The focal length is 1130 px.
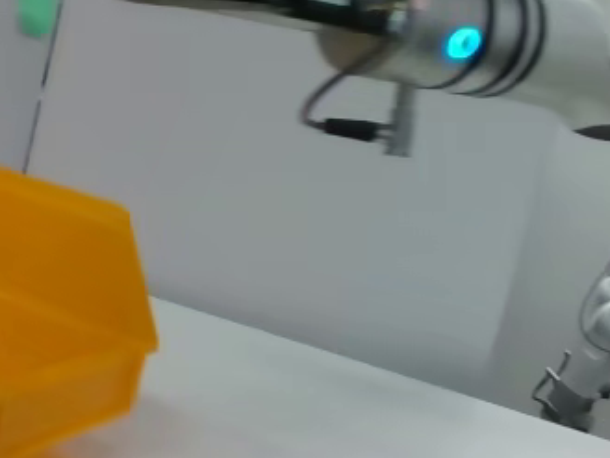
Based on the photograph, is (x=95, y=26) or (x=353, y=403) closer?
(x=353, y=403)

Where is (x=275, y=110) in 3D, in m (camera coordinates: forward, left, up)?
(0.880, 0.023, 0.093)

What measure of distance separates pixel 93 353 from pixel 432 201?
387 millimetres

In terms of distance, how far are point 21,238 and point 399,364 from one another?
398mm

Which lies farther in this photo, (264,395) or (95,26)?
(95,26)

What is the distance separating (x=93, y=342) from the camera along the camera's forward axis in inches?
21.59

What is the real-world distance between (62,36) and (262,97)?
0.17m

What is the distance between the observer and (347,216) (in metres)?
0.88

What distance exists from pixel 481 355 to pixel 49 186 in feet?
1.39

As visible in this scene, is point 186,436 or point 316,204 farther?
point 316,204

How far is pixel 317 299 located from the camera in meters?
0.89

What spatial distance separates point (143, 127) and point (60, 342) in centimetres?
37.2

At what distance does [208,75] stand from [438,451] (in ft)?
1.16

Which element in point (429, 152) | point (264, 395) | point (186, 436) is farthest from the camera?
point (429, 152)

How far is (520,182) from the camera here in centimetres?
85.8

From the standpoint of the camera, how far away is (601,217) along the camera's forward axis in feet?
8.29

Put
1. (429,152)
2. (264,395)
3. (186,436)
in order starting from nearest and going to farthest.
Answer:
1. (186,436)
2. (264,395)
3. (429,152)

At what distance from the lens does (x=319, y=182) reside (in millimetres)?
880

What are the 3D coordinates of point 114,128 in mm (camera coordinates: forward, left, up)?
(905, 155, 81)

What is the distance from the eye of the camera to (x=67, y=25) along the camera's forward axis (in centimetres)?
90.2

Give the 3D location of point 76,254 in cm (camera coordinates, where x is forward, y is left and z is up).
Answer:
(55.4, 11.3, -1.3)

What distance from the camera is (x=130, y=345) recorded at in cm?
53.6

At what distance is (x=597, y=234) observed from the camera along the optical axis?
253.3 centimetres
